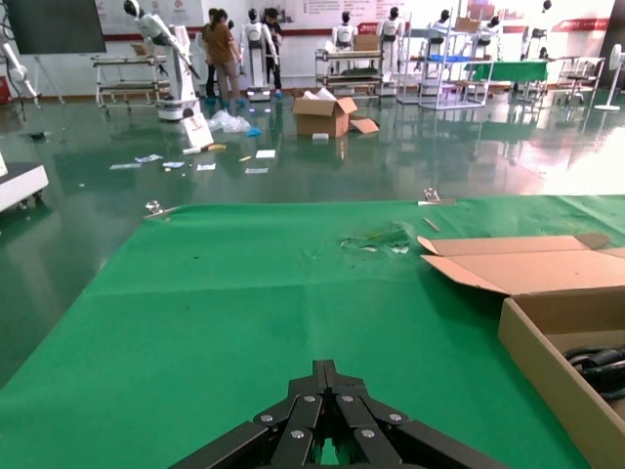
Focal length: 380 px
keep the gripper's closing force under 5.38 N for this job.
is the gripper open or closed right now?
it looks closed

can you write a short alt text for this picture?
a black gripper over a green-covered table with an open cardboard box, in a large room with robots and people in the background.

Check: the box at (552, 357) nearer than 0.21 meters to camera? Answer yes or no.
no

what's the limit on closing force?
5.38 N

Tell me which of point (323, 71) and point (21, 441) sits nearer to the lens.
point (21, 441)

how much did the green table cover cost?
can't tell from the photo

